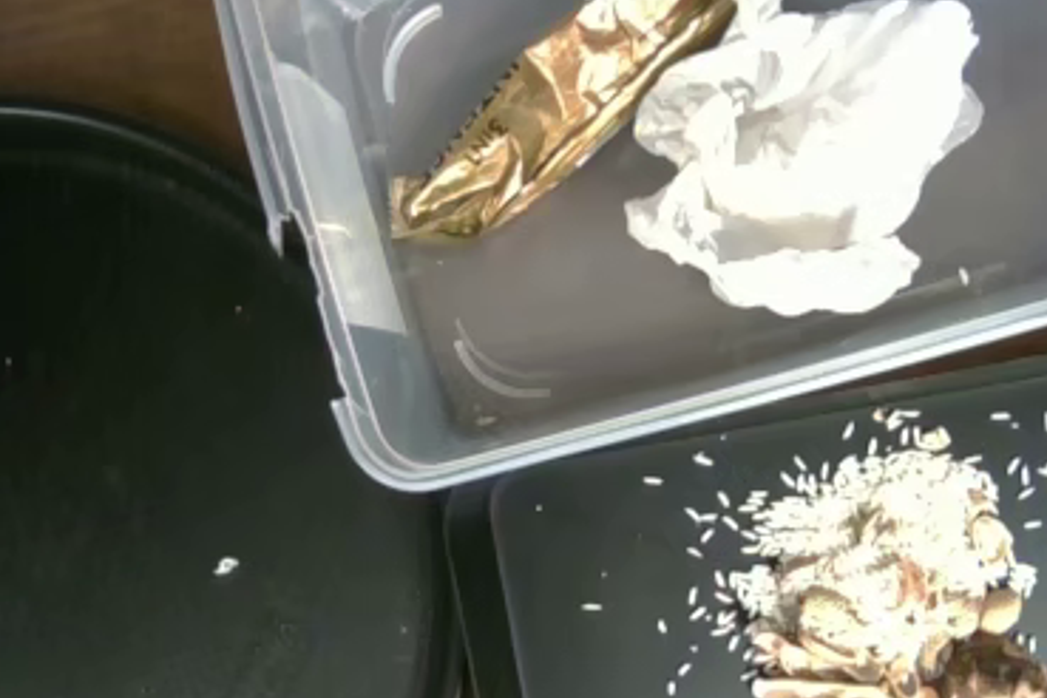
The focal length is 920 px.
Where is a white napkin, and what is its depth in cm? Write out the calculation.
Pixel: (807, 117)
Opposite edges: (769, 306), (830, 14)
Apparent span = √((830 - 769)² + (306 - 14)²) = 298 px
Actual span ≈ 8.8 cm
Distance = focal length · actual span / apparent span = 920 · 8.8 / 298 = 27.2 cm
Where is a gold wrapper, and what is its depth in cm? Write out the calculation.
Pixel: (651, 18)
Opposite edges: (543, 40), (620, 123)
Apparent span = √((620 - 543)² + (123 - 40)²) = 113 px
Actual span ≈ 3.8 cm
Distance = focal length · actual span / apparent span = 920 · 3.8 / 113 = 30.9 cm
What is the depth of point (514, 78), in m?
0.31
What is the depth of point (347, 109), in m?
0.33
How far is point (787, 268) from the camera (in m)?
0.29
